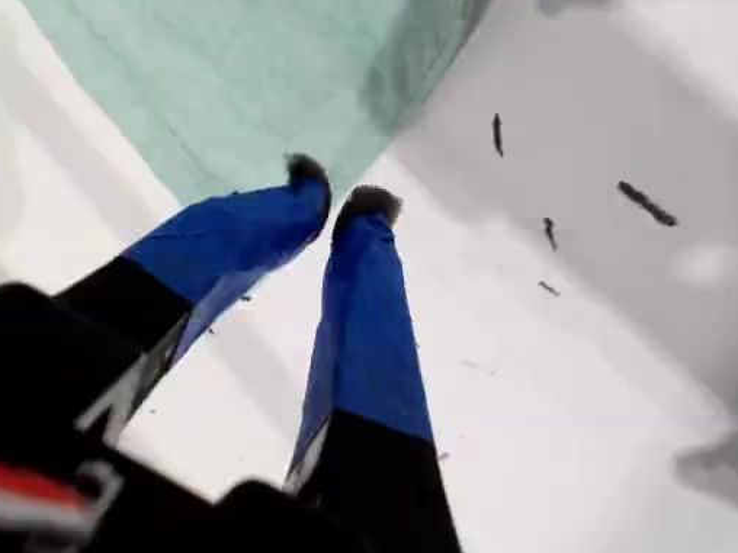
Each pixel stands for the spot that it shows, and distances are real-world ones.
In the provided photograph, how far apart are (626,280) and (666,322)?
0.053 ft

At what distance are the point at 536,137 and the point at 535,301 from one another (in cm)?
5.4

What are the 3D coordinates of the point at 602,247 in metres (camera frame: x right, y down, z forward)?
(0.069, -0.009, 0.216)

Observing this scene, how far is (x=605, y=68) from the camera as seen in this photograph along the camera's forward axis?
0.197 metres

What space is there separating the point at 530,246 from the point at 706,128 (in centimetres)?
6.1

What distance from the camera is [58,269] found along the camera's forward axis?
0.403m

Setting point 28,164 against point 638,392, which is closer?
point 638,392

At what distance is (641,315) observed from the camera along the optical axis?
8.56 inches

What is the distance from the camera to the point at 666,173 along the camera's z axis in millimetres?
198

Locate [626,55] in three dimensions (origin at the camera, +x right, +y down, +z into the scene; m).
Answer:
(0.068, -0.058, 0.193)

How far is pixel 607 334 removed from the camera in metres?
0.225

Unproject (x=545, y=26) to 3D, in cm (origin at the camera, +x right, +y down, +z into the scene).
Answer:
(4.9, -6.9, 20.2)

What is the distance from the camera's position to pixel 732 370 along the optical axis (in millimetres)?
208

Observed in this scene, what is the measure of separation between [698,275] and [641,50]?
63 mm

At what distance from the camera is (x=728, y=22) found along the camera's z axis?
0.581 ft

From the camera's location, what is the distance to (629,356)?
0.735 ft

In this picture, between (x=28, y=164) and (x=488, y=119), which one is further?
(x=28, y=164)

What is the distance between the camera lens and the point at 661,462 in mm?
232

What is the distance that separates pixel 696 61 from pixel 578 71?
0.097 ft

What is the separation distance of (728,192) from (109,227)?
0.278m

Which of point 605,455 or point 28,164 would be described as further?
point 28,164
